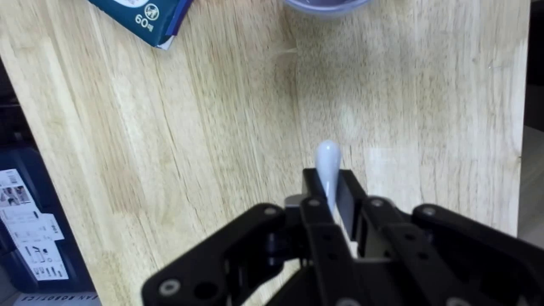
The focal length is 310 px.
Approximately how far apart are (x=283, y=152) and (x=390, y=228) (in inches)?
8.85

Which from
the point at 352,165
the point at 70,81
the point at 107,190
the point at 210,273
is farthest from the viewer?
the point at 107,190

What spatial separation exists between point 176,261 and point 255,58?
24.1 centimetres

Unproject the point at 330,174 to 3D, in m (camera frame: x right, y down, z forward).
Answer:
(0.030, 0.010, 0.164)

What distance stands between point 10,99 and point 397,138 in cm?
84.9

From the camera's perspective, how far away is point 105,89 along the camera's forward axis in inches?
13.23

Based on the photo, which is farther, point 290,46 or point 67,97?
point 67,97

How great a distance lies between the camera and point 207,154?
0.340 meters

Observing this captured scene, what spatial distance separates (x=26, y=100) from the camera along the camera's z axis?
35.8 cm

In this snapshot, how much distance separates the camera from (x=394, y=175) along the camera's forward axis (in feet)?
1.023

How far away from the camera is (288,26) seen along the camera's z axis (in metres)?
0.285

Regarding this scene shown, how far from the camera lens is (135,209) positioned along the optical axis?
1.246 feet

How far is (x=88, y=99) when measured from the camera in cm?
34.3

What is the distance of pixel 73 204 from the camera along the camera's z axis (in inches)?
15.56

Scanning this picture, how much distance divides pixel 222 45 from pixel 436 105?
0.208 metres

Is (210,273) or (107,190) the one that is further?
(107,190)

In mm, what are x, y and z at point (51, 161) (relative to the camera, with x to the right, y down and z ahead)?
(-270, 8, 380)

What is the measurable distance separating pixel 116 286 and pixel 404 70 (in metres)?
0.446

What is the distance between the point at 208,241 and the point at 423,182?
267 mm

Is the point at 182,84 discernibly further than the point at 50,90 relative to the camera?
No

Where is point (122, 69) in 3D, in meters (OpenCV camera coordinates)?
(-0.158, -0.089, 0.326)

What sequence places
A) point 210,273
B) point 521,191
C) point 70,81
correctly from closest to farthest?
point 210,273 → point 70,81 → point 521,191

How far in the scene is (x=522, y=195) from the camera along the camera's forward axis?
965mm
